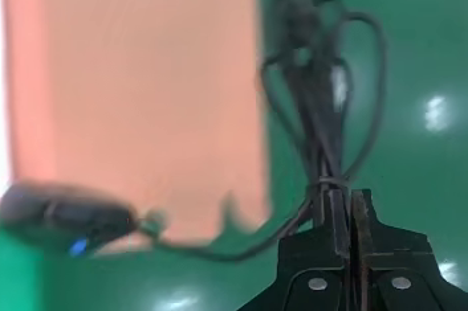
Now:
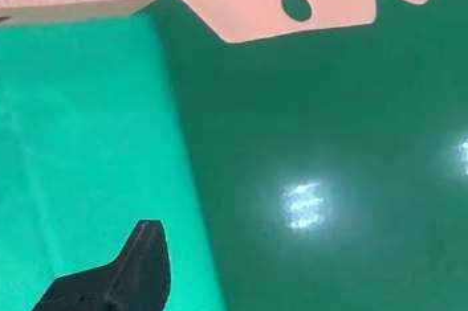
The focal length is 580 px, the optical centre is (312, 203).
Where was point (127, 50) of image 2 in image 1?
[3, 243]
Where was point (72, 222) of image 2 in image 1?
out of view
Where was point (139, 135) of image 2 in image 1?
out of view
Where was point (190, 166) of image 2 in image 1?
out of view
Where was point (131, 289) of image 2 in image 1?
on the gripper
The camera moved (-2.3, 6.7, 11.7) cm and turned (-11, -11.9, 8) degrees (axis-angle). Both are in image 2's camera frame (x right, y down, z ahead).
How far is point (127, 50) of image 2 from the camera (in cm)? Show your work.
Match in image 1: (3, 243)
Lens distortion: small
With the camera's turn undone = (3, 243) rotated by (11, 11.9, -8) degrees = (144, 164)
Disparity in y = 164 - 50 = 114 px
Pixels from centre = 164 - 203 = -39 px
Depth = (focal length * move down - pixels from centre * move ahead) / disparity = (580 * 6.7 - (-39) * 11.7) / 114 = (3886 - (-456.3)) / 114 = 4342.3 / 114 = 38.1 cm
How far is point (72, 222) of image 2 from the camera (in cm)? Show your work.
Match in image 1: out of view, so can't triangulate
Estimated depth: about 35.8 cm
